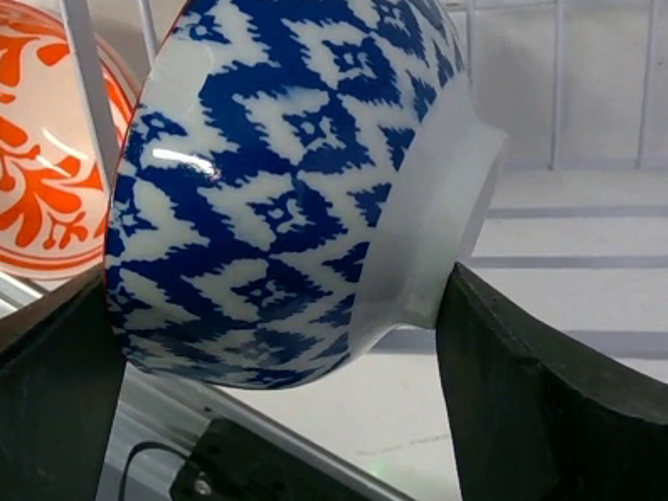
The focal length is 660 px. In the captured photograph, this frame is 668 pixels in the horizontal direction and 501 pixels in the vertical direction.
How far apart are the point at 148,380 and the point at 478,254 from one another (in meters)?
0.193

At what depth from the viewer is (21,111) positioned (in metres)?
0.285

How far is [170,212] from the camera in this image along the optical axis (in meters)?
0.112

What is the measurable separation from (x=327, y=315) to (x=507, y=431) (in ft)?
0.133

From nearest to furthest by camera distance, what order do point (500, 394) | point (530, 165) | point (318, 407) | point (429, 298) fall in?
1. point (500, 394)
2. point (429, 298)
3. point (530, 165)
4. point (318, 407)

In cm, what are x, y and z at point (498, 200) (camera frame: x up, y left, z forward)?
(2.1, -7.0, 28.3)

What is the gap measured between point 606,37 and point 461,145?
0.489ft

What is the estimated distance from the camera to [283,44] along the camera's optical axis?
111 millimetres

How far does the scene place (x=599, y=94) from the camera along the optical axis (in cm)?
25.4

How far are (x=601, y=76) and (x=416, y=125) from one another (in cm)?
16.2

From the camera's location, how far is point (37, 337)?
3.87 inches

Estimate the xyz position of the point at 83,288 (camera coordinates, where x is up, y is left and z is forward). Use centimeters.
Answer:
(-0.7, 4.7, 12.2)

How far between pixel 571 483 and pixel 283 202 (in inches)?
2.38

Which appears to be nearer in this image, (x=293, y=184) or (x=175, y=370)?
(x=293, y=184)

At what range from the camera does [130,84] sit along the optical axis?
0.270 metres

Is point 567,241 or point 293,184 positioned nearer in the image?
point 293,184

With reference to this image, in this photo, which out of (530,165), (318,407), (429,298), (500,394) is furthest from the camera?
(318,407)

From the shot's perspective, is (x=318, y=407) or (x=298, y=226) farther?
(x=318, y=407)

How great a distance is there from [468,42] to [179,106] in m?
0.171

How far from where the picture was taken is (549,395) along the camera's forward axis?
0.271 feet

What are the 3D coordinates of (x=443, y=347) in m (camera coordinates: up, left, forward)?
(-0.020, -0.023, 0.142)

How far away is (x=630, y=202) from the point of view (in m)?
0.273

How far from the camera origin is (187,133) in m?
0.109
